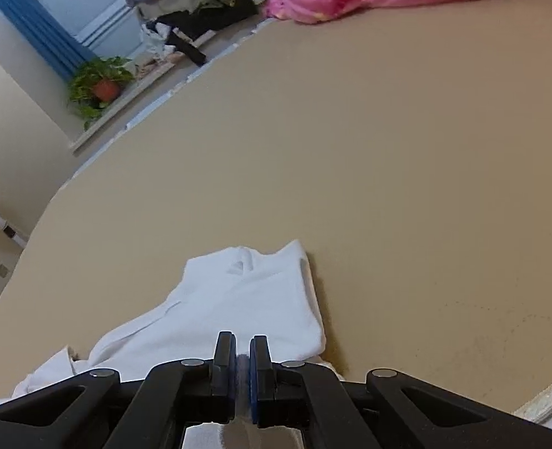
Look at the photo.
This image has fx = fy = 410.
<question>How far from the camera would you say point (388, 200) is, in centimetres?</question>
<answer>Close to 39.1 centimetres.</answer>
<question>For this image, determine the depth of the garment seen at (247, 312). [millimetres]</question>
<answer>Around 357 millimetres.</answer>
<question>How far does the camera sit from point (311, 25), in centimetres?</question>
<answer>Roughly 105.6 centimetres.</answer>
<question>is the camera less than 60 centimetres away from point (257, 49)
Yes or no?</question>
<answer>no</answer>
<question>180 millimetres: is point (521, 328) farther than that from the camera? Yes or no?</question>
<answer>yes</answer>
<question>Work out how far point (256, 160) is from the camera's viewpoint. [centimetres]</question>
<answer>62.3 centimetres from the camera.</answer>
